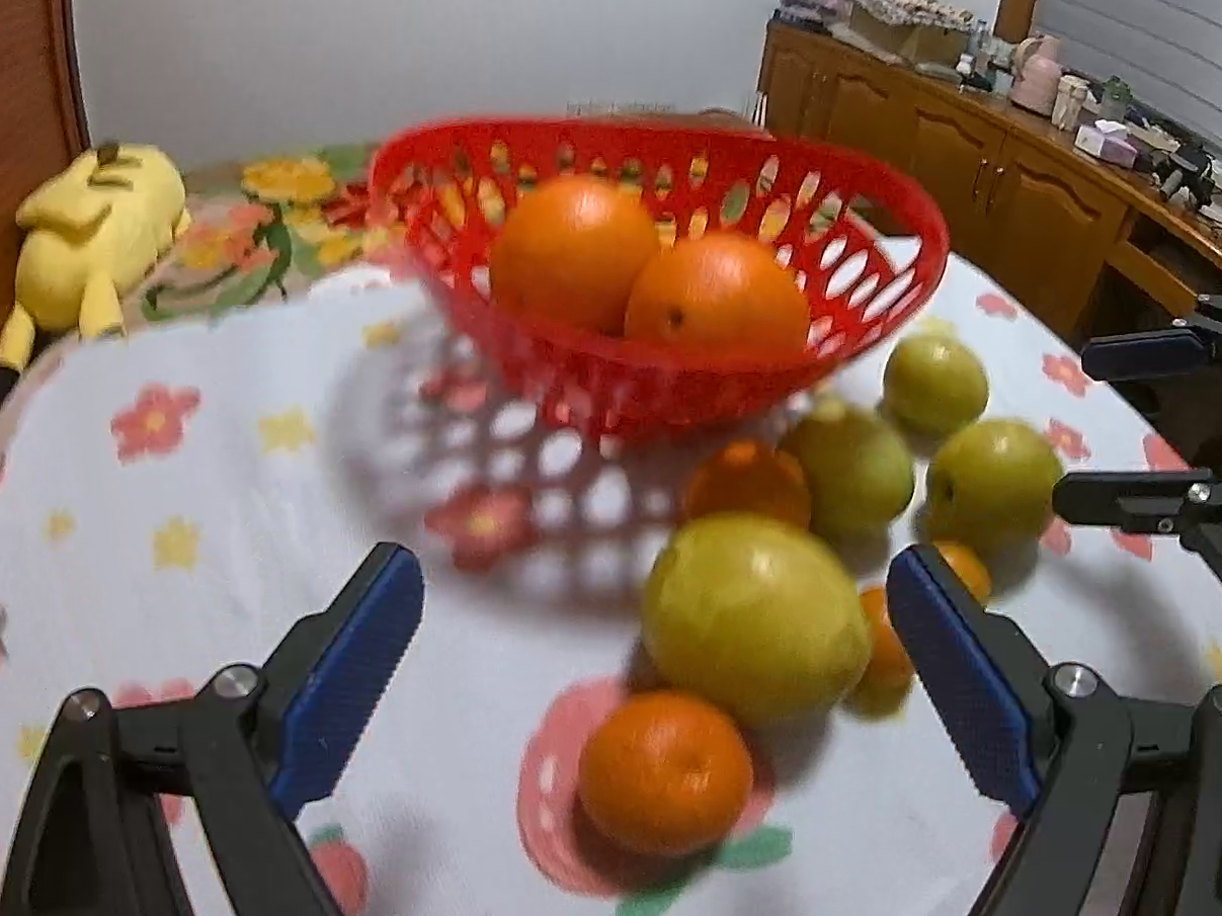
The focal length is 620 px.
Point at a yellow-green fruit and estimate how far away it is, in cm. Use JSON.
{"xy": [857, 462], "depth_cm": 21.5}
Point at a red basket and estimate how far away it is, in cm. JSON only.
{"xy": [452, 178], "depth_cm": 28.6}
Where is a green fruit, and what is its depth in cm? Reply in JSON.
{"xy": [750, 612], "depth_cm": 15.0}
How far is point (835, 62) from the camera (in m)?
1.810
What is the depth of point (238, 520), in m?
0.201
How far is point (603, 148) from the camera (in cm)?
34.5
